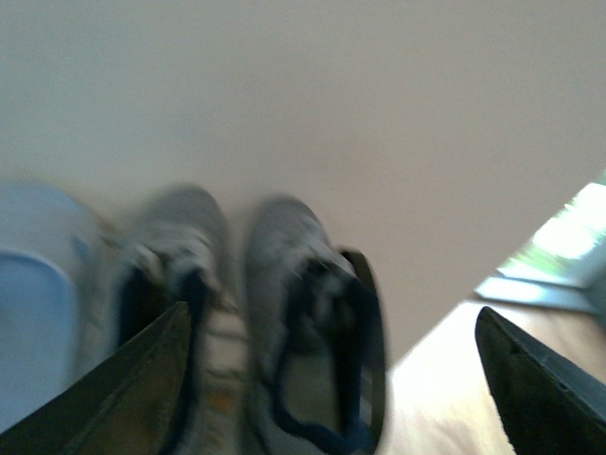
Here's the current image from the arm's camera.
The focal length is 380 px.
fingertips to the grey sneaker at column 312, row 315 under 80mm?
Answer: No
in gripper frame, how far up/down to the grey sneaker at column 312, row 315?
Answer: Down by 85mm
